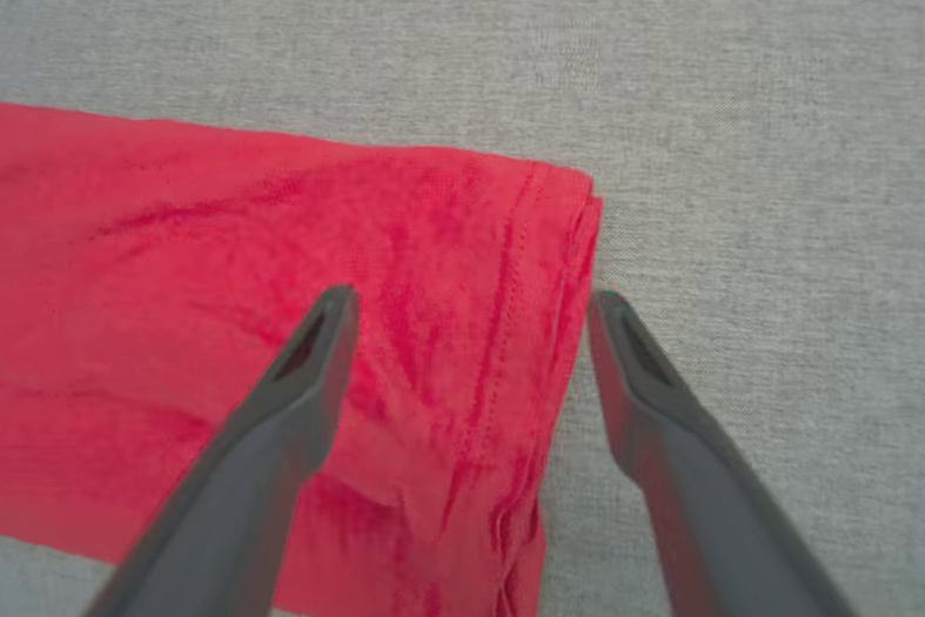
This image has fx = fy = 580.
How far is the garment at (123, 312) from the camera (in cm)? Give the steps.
True span ≈ 13.7 cm
Edges: (87, 554), (153, 121)
Span in the image = √((153 - 87)² + (554 - 121)²) = 438 px
Distance from the camera = focal length × true span / span in the image = 580 × 13.7 / 438 = 18.1 cm
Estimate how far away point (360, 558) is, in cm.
15.6
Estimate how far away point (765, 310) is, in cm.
15.1
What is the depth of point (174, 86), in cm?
19.1
